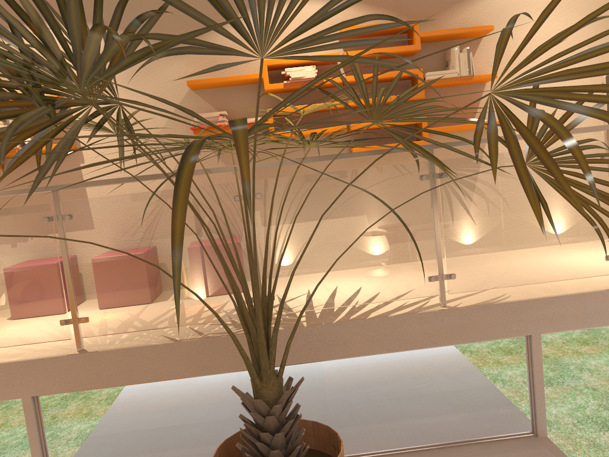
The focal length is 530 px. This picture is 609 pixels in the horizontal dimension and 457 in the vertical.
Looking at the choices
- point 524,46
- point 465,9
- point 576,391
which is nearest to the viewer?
point 524,46

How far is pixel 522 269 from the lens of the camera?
2905 mm

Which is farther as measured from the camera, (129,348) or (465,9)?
(465,9)

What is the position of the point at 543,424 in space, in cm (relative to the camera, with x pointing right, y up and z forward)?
(135, -110, 297)

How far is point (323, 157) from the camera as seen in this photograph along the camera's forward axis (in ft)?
9.23

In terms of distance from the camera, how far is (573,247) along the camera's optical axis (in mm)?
2905

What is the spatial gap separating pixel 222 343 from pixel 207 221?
662mm

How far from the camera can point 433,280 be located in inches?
113

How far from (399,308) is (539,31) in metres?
2.70

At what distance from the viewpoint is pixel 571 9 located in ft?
13.8

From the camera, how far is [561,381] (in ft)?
9.81

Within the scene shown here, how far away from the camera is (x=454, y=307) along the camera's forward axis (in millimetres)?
2887

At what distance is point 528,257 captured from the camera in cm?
290

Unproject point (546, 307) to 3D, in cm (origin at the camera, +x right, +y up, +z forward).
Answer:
(133, -44, 290)

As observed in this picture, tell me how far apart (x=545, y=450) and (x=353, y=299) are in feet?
4.31

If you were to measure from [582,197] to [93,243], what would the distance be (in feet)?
5.93

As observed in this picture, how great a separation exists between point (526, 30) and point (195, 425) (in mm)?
3782

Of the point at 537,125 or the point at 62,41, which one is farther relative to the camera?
the point at 537,125

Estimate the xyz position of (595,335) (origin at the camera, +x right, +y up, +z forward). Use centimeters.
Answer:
(164, -60, 297)

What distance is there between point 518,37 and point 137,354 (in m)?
3.67

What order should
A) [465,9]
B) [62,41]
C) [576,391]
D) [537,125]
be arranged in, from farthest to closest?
[465,9]
[576,391]
[537,125]
[62,41]

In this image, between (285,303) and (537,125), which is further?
(285,303)

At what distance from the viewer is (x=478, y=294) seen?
3.10 m
